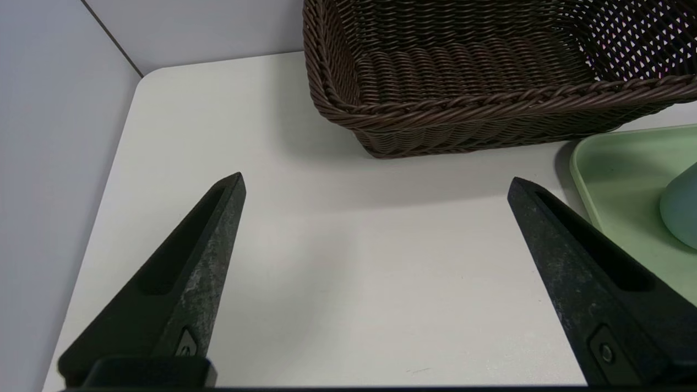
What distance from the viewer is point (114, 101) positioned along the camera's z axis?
0.375 m

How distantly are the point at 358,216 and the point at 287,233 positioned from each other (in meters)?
0.062

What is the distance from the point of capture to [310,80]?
0.245 metres

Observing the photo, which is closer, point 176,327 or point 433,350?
point 176,327

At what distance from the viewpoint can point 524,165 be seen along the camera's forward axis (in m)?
0.314

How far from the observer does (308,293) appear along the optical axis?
0.278 meters

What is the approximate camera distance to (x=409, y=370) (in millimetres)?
246

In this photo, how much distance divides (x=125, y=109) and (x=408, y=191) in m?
0.324

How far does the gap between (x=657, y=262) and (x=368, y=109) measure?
24.4 cm

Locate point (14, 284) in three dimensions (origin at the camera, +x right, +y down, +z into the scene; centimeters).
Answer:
(-23.9, 6.4, 25.1)

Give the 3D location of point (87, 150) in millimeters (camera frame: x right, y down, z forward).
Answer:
(-247, -44, 330)

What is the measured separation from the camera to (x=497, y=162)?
12.52 inches

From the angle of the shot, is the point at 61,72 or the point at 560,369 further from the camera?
the point at 61,72

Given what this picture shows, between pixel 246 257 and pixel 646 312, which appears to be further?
pixel 246 257

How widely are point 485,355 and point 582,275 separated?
0.635 feet

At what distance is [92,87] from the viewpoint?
344mm

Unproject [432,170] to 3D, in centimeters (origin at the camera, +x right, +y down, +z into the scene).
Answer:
(7.6, -2.3, 32.0)

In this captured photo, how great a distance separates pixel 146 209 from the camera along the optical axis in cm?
32.7

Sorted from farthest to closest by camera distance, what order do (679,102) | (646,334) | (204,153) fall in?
(204,153)
(679,102)
(646,334)

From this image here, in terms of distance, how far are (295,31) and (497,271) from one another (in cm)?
31.7

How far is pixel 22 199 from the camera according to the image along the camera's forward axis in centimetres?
26.1

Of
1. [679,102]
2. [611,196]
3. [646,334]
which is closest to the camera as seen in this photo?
[646,334]

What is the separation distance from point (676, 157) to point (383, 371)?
0.993 feet
